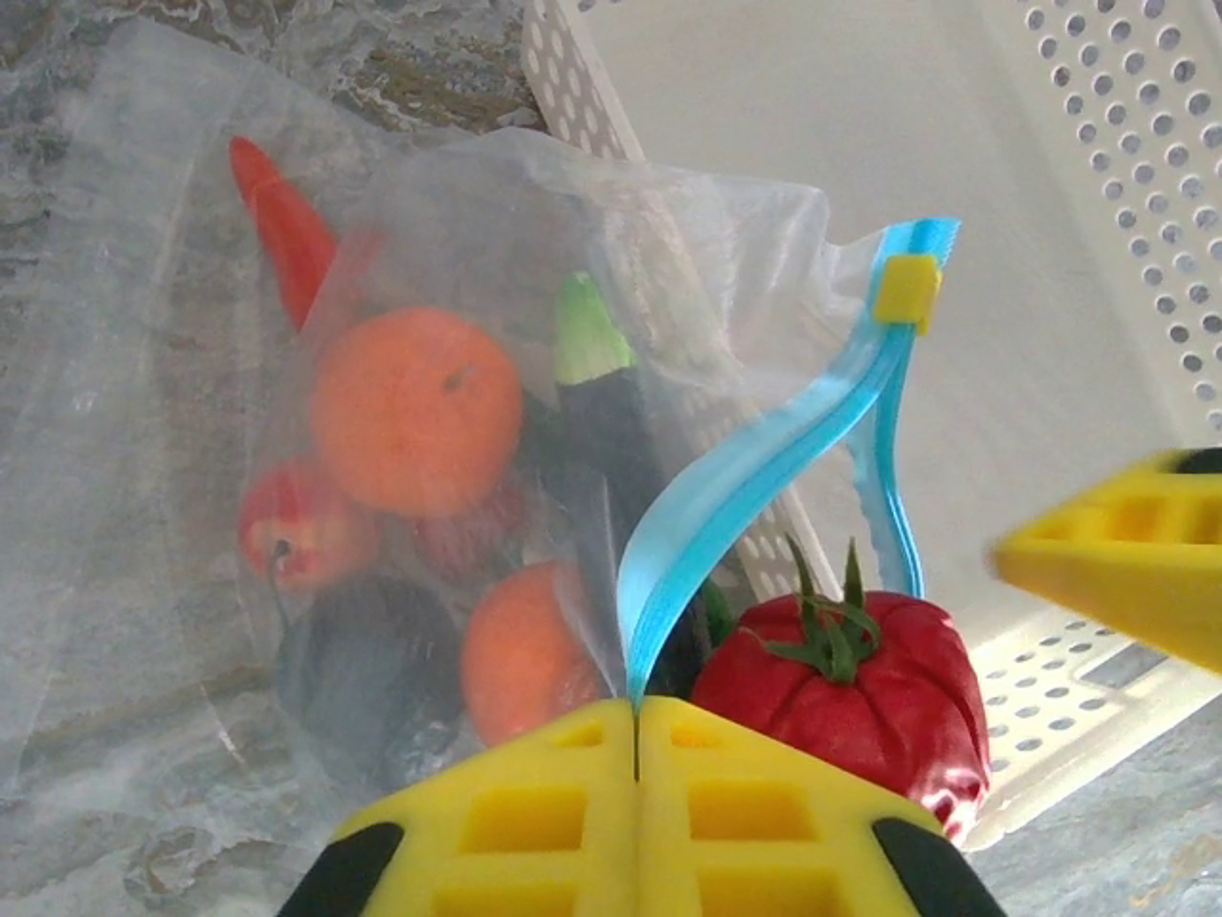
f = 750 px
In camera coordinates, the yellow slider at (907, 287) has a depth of 13.9 centimeters.
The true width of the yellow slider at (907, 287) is 1.0 centimeters.
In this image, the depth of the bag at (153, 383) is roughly 26.5 centimeters.
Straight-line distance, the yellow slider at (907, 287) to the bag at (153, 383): 25.3 centimeters.
